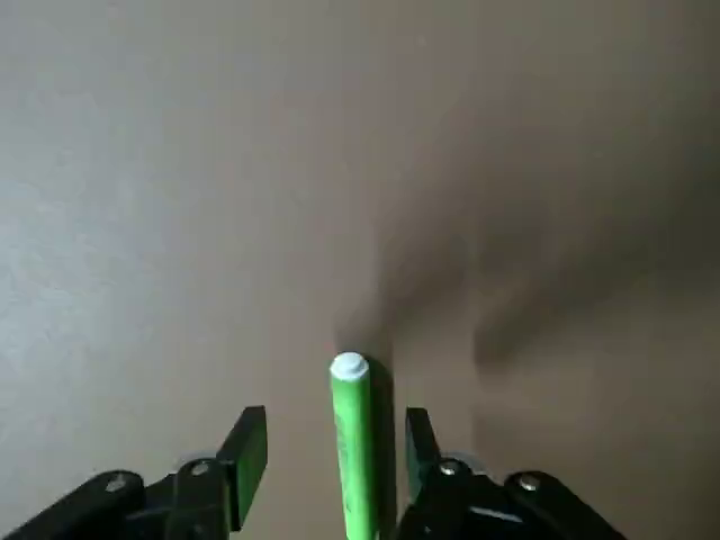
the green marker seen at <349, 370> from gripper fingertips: 0.8 in
